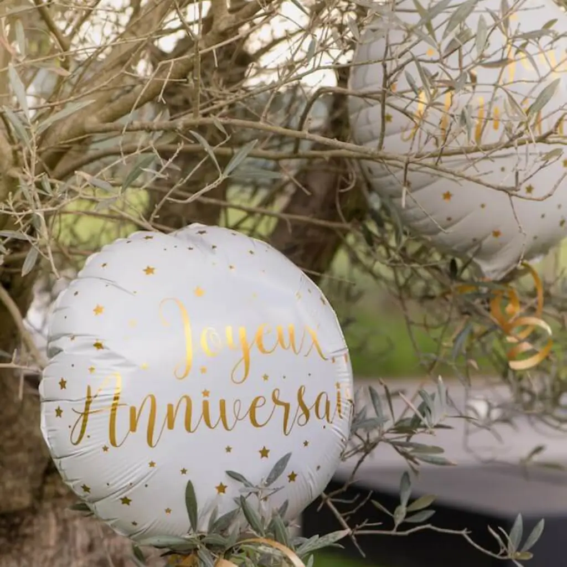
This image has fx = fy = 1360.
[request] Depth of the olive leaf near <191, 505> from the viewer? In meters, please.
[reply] 1.442 m
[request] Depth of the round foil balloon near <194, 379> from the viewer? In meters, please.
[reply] 1.440 m
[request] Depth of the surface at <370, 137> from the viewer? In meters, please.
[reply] 1.757 m
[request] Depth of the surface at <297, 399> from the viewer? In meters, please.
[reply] 1.501 m
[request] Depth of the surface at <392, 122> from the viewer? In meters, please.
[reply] 1.712 m
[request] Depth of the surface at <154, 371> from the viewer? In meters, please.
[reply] 1.428 m
